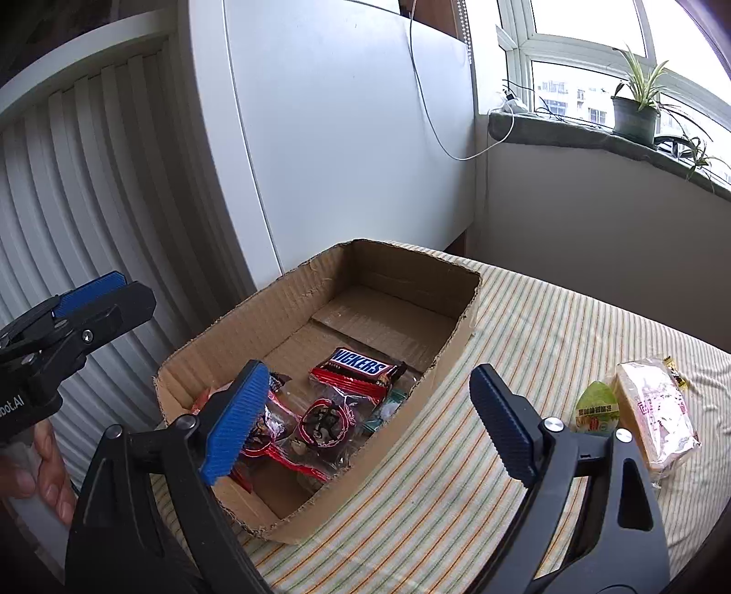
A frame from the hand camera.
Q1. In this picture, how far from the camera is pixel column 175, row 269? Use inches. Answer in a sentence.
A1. The camera is separated from pixel column 175, row 269 by 12.6 inches.

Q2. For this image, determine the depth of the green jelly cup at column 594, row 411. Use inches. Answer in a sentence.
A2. The camera sees the green jelly cup at column 594, row 411 at a depth of 5.7 inches.

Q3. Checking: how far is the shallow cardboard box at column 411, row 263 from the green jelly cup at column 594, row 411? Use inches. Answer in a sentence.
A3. The actual distance between the shallow cardboard box at column 411, row 263 and the green jelly cup at column 594, row 411 is close to 8.7 inches.

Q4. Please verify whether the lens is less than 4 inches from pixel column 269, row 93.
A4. Nope

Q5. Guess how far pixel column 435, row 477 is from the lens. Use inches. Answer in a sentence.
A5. The distance from the camera to pixel column 435, row 477 is 6.1 inches.

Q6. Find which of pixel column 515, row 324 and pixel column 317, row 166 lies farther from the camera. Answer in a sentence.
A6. Comparing pixel column 515, row 324 with pixel column 317, row 166, the object at greater depth is pixel column 317, row 166.

